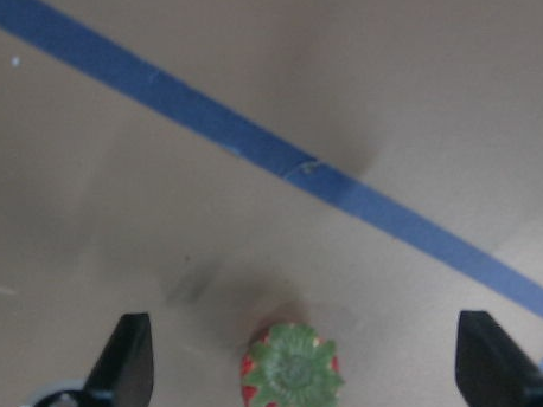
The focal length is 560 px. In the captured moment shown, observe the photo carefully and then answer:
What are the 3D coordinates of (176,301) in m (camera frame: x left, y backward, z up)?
(0.028, -0.163, -0.029)

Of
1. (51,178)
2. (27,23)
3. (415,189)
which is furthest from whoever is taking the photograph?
(415,189)

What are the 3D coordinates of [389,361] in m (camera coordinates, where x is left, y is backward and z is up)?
(-0.041, -0.197, -0.056)

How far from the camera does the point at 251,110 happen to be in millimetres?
132

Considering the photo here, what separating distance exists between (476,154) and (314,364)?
0.075 m

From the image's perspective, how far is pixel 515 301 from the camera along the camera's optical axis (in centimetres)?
19.0

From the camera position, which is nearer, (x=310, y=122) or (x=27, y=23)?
(x=27, y=23)

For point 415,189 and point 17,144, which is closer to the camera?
point 17,144

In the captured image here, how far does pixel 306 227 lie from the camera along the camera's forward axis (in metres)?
0.156

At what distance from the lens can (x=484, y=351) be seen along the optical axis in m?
0.128

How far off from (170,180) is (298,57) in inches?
1.73

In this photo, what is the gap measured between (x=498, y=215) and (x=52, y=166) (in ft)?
0.410

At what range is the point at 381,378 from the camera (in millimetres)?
202

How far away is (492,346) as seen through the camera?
12.6cm

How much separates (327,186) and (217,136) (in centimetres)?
3.4

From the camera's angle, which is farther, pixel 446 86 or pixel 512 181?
pixel 512 181

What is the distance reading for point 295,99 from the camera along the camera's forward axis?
5.22 inches

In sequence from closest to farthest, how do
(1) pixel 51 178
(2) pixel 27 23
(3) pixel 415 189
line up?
1. (2) pixel 27 23
2. (1) pixel 51 178
3. (3) pixel 415 189

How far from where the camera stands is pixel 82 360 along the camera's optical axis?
17.0cm

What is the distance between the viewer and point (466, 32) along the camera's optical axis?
0.427 feet

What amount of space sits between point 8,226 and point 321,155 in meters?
0.081

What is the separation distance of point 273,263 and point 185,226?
0.095ft

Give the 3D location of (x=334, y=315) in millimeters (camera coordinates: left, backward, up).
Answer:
(-20, -178, -36)
